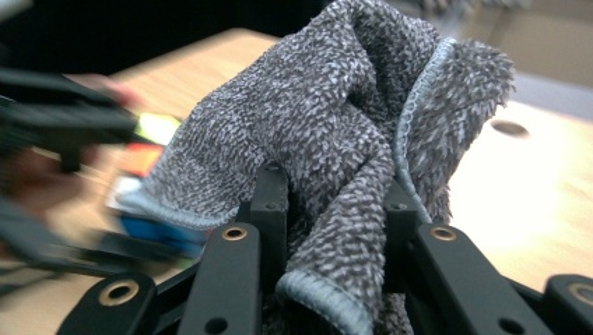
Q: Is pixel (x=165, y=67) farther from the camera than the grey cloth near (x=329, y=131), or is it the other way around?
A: pixel (x=165, y=67)
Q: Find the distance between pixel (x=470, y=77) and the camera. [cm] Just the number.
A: 8.3
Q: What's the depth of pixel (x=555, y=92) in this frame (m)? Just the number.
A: 1.266
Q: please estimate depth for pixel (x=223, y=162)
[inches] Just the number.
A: 3.9
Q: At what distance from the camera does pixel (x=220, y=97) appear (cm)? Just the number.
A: 11.1
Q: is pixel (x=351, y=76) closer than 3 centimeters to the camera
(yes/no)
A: No
